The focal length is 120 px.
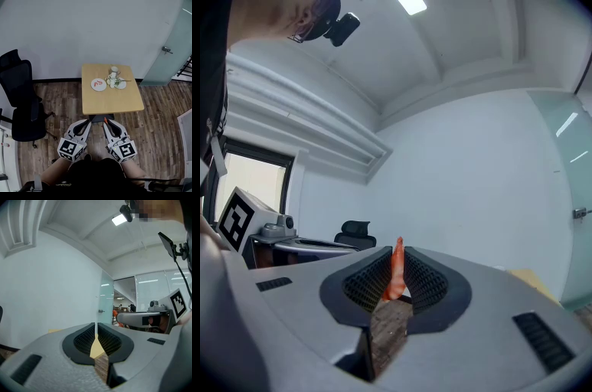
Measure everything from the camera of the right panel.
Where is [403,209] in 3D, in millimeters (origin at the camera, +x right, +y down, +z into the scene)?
(83, 155, 1324)

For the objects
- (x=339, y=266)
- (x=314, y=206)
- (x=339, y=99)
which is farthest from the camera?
(x=339, y=99)

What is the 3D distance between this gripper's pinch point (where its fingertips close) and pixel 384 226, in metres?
1.395

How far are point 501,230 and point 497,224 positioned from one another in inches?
2.65

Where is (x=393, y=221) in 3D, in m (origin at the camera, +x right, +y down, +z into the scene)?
(-0.024, 0.309, 1.375)

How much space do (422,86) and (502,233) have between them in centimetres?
244.5

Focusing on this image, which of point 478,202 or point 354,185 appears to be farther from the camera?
point 354,185

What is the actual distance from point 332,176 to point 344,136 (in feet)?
1.651

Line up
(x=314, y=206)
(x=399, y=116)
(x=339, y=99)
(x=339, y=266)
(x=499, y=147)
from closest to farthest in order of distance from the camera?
(x=339, y=266)
(x=499, y=147)
(x=314, y=206)
(x=339, y=99)
(x=399, y=116)

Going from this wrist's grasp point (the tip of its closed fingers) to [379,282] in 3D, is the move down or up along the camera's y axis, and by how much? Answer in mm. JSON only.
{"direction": "down", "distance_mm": 23}

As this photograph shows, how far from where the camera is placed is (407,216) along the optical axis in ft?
4.196

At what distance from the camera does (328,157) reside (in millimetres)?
1302

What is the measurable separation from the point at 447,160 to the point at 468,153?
0.226 metres

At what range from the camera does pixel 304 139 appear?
3.472 ft

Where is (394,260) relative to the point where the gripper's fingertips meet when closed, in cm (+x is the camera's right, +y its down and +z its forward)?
(0.0, 1.1, -0.6)

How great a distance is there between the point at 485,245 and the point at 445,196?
0.579 meters

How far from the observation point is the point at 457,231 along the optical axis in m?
0.956

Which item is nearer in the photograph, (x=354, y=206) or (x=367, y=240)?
(x=367, y=240)

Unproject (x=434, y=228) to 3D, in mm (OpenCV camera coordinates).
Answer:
(381, 324, 1087)

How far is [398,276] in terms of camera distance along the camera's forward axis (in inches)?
3.93

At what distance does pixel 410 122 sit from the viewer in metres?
1.436

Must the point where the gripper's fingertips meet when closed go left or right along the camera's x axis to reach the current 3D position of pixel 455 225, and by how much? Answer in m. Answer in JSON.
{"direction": "right", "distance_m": 0.547}

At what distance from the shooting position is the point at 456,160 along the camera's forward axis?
1037 millimetres

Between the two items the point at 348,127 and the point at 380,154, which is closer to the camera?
the point at 348,127

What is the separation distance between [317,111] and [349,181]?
3.024 ft

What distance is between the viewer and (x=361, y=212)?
1.620m

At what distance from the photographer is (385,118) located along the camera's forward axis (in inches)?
76.38
